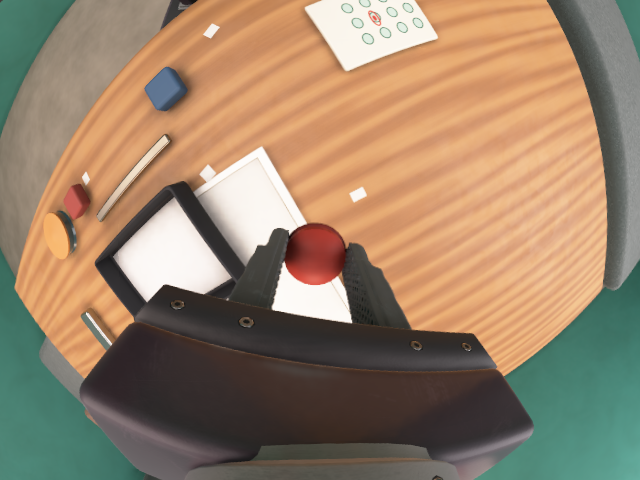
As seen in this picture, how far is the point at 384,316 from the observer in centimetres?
10.1

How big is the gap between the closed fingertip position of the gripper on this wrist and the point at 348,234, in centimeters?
19.8

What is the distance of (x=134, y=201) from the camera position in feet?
1.14

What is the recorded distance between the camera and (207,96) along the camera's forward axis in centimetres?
30.0

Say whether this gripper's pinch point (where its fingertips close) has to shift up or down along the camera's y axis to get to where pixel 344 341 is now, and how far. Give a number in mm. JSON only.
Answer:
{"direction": "down", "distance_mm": 20}

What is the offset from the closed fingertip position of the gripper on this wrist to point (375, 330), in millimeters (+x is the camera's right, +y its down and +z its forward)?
(20, 20, -111)

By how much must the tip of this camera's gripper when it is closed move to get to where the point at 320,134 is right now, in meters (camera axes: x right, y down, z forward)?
(0.004, -0.150, 0.141)

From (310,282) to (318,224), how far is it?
4.2 cm

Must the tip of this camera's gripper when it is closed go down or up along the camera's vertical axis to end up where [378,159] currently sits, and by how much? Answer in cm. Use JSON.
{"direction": "up", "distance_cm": 12.0}

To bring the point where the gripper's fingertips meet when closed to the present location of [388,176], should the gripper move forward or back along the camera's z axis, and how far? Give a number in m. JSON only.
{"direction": "forward", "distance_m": 0.162}

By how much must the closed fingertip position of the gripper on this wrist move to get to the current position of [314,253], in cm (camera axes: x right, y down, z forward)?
(-0.1, 0.1, -1.5)

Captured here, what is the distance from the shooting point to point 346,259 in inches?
7.06

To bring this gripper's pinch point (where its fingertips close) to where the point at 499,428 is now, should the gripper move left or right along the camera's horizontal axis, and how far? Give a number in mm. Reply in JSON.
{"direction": "right", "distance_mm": 46}

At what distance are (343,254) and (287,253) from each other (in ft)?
0.13

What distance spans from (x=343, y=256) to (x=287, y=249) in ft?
0.13

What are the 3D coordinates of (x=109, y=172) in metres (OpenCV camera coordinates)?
(-0.362, -0.116, 0.327)

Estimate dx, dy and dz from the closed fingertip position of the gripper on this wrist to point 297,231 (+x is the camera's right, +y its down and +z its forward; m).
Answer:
(-0.013, -0.014, -0.006)

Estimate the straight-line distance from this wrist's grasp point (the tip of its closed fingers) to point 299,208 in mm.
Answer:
186

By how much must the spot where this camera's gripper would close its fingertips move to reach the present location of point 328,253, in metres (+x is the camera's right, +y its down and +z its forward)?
(0.009, 0.001, -0.013)

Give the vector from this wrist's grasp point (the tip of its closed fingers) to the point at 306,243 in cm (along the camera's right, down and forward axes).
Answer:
(-0.6, -0.6, -1.4)
